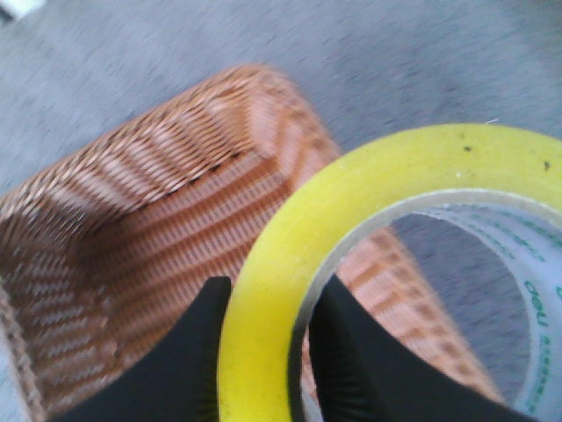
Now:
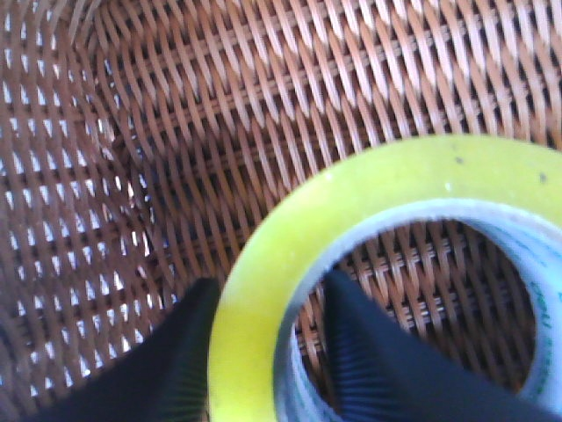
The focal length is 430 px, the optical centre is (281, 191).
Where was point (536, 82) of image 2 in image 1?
hidden
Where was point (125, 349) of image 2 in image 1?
hidden
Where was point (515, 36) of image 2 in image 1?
hidden
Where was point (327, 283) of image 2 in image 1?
on the gripper
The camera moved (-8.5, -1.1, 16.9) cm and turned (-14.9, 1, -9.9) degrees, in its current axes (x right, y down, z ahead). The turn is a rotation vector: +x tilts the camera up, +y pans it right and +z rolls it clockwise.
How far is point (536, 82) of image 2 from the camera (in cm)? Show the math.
Match in image 1: hidden, so can't triangulate
Estimated depth ≈ 15.2 cm
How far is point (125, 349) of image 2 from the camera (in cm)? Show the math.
Match in image 1: hidden, so can't triangulate
Estimated depth ≈ 15.7 cm
